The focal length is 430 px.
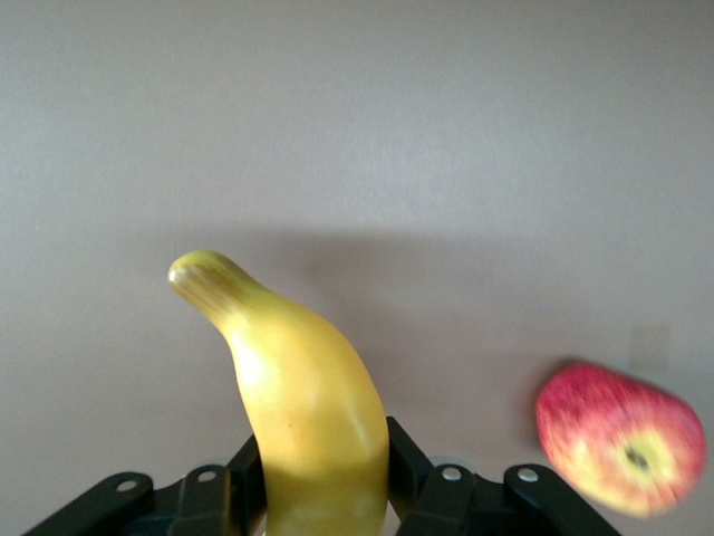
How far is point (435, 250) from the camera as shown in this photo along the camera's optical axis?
246 millimetres

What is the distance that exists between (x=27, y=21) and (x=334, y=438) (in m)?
0.28

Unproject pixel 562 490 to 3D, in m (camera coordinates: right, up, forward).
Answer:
(0.049, -0.053, 0.104)

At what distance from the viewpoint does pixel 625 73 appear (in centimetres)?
23.0

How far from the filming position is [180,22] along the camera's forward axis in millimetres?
232

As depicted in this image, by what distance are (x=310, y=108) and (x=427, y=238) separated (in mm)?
97

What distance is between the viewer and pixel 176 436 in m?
0.27

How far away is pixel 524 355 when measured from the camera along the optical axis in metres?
0.25

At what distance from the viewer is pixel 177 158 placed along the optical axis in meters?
0.24

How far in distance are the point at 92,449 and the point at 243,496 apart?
0.21 meters

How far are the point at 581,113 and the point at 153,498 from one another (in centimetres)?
25.7

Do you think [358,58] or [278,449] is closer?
[278,449]

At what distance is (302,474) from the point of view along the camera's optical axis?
0.11 meters

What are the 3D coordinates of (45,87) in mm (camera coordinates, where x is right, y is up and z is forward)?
(-175, 103, 239)

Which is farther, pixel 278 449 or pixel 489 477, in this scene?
pixel 489 477

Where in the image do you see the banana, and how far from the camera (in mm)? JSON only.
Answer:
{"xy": [299, 390], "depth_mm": 116}

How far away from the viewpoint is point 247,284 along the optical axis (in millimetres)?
134

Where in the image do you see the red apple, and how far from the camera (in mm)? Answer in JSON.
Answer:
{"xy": [620, 436], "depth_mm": 207}

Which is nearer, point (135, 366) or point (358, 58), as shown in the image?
point (358, 58)
